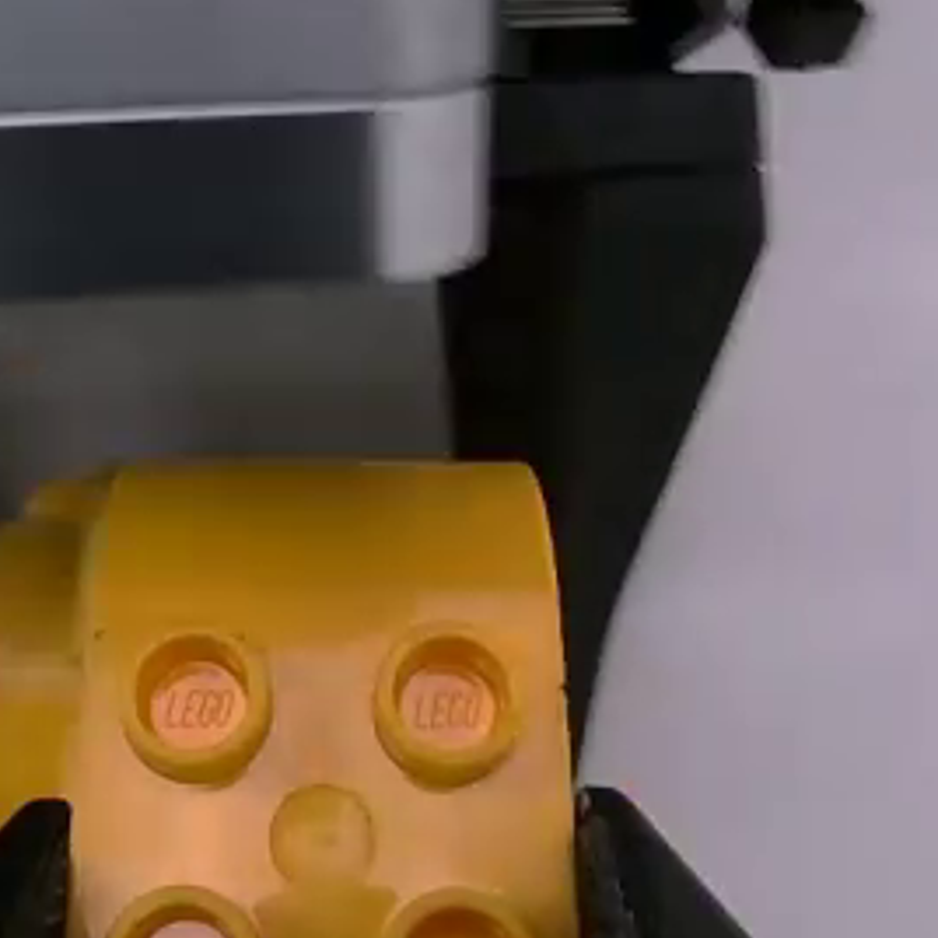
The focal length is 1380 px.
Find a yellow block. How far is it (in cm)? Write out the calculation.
Pixel: (278, 677)
Opposite edges: (74, 846), (567, 817)
Span in pixels = √((567 - 74)² + (846 - 817)²) = 494 px
Physical span ≈ 3.1 cm
Distance = focal length × physical span / span in pixels = 1380 × 3.1 / 494 = 8.7 cm
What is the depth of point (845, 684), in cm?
17.6
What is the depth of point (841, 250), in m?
0.211
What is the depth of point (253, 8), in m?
0.063
